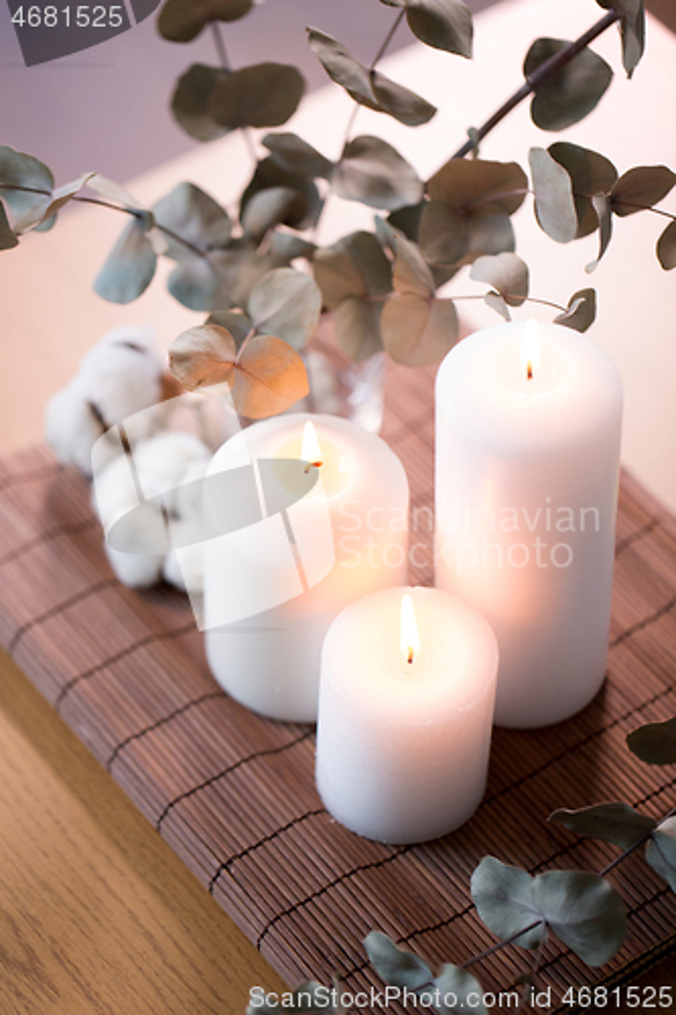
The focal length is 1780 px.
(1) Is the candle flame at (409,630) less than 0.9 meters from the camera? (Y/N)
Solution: Y
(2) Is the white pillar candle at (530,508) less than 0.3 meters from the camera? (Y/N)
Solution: N
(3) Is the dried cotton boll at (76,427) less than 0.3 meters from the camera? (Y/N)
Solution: N
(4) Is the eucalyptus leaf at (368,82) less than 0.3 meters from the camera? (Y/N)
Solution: N
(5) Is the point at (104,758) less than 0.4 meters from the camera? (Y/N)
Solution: N
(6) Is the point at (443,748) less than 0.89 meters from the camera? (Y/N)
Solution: Y
